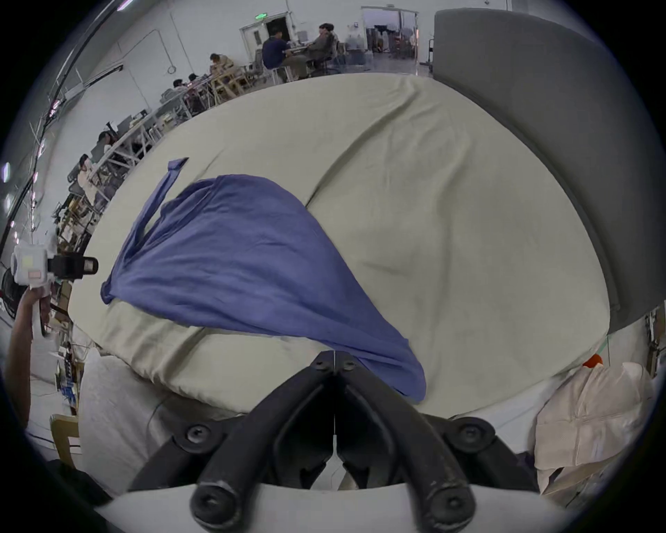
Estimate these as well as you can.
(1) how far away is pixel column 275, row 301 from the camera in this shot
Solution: I'd say 23 cm.
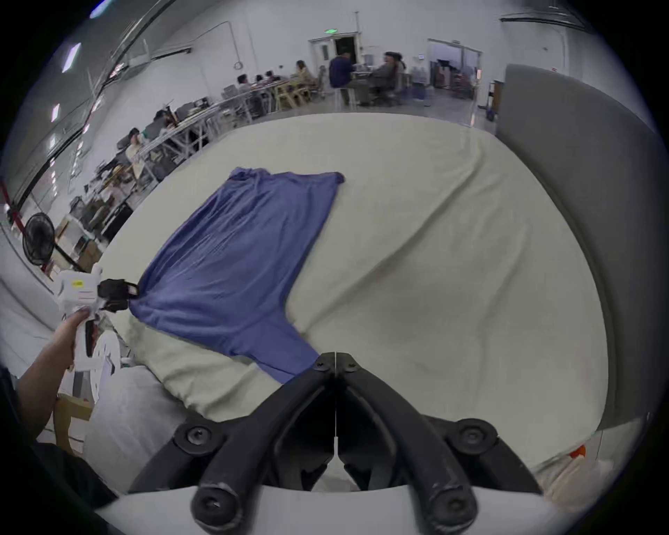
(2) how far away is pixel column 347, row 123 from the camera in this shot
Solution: I'd say 80 cm.
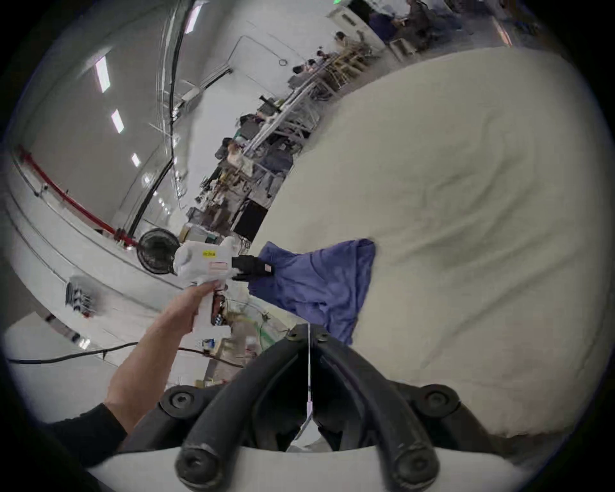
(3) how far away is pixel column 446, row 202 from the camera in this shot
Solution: I'd say 28 cm.
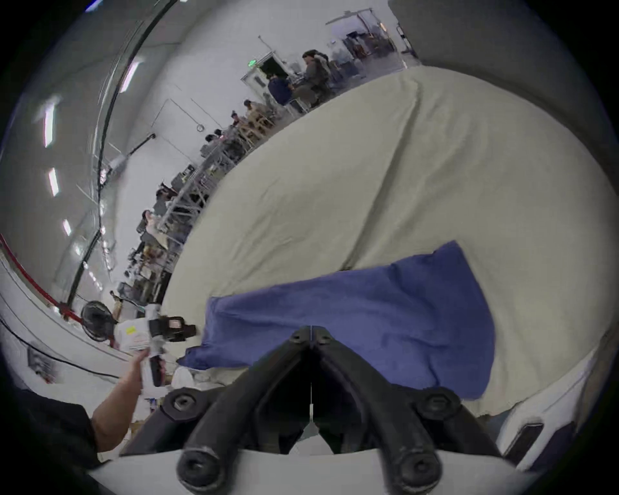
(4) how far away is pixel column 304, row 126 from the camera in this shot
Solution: I'd say 86 cm.
